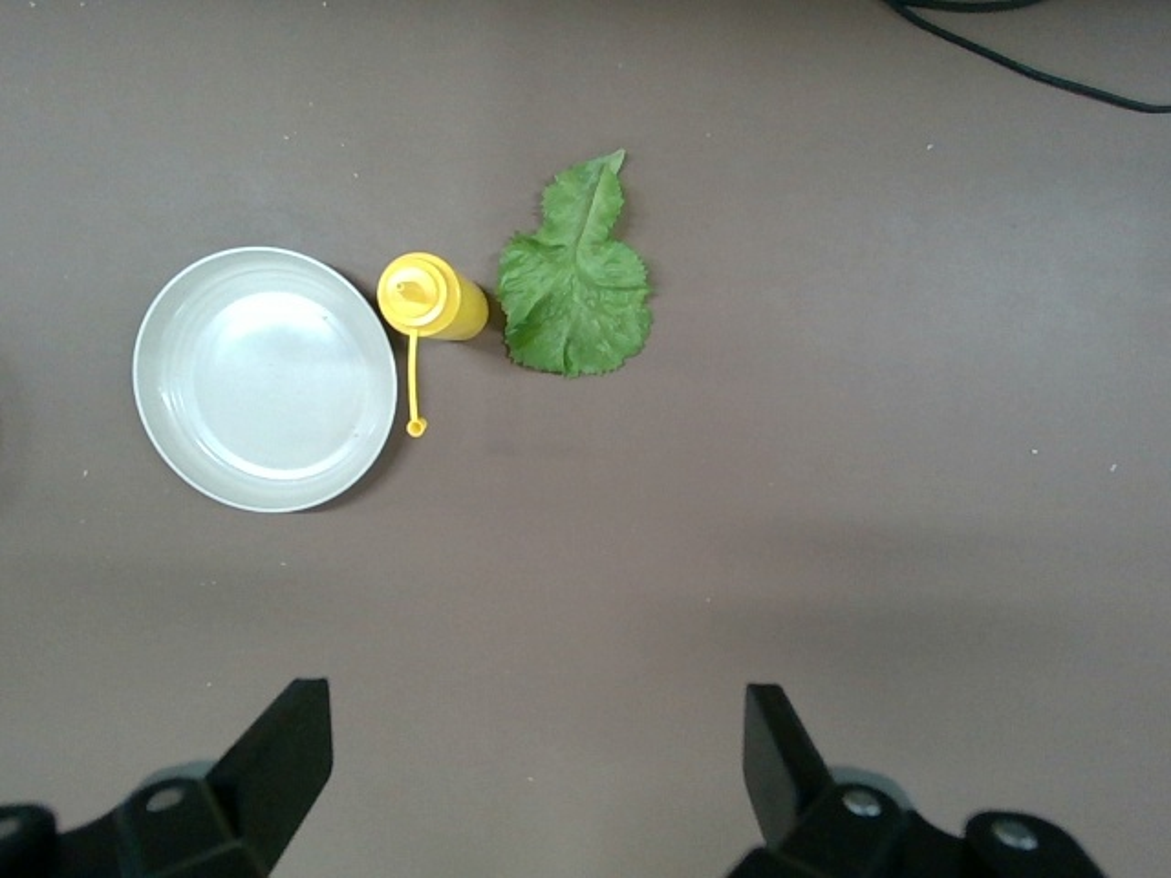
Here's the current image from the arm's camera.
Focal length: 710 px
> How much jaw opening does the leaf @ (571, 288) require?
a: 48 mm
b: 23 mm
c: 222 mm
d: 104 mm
d: 104 mm
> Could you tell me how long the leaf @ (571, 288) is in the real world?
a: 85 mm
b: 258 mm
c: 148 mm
c: 148 mm
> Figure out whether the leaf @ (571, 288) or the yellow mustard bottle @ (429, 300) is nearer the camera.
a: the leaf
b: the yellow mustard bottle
b: the yellow mustard bottle
